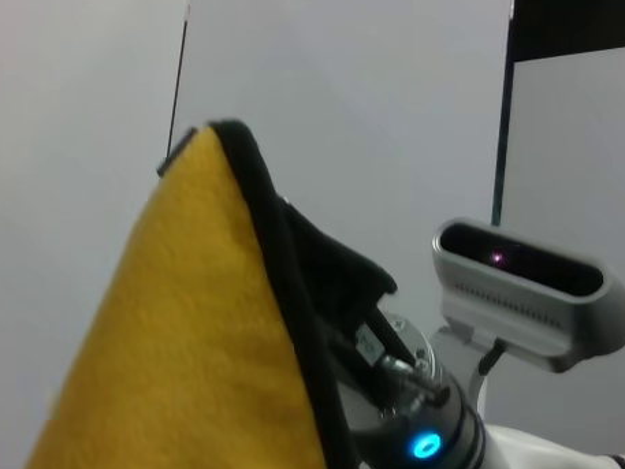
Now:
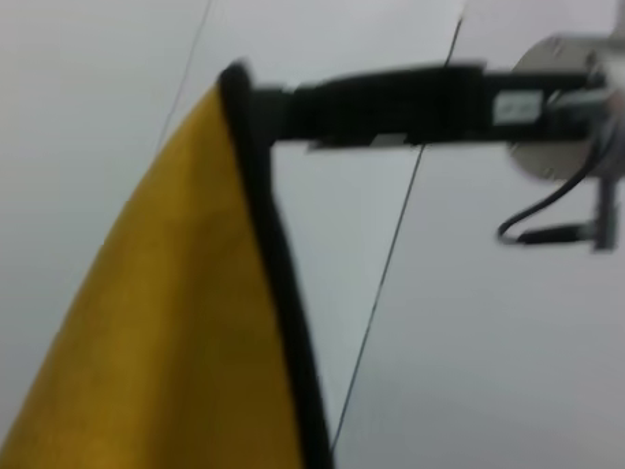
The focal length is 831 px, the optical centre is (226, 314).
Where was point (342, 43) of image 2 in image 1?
[73, 83]
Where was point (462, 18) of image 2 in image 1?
[185, 34]
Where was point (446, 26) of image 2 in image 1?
[170, 44]
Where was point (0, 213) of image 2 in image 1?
out of view
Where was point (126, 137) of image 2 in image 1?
out of view
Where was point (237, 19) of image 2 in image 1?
out of view
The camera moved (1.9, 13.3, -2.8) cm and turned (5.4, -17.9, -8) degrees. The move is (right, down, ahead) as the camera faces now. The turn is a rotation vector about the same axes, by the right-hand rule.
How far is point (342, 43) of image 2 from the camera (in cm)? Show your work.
Same point in image 1: (73, 83)
Lens distortion: small
Without the rotation = (73, 83) rotated by (-5.4, 17.9, 8) degrees = (362, 166)
Disparity in y = 166 − 43 = 123 px
Pixels from centre = 166 − 314 = -148 px
Depth = (focal length × move down − pixels from centre × move ahead) ÷ disparity = (831 × 13.3 − (-148) × (-2.8)) ÷ 123 = (11052.3 − 414.4) ÷ 123 = 10637.9 ÷ 123 = 86.5 cm
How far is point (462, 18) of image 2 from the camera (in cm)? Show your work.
Same point in image 1: (185, 34)
Lens distortion: small
Without the rotation = (185, 34) rotated by (-5.4, 17.9, 8) degrees = (482, 125)
Disparity in y = 125 − 18 = 107 px
Pixels from centre = 125 − 314 = -189 px
Depth = (focal length × move down − pixels from centre × move ahead) ÷ disparity = (831 × 13.3 − (-189) × (-2.8)) ÷ 107 = (11052.3 − 529.2) ÷ 107 = 10523.1 ÷ 107 = 98.3 cm
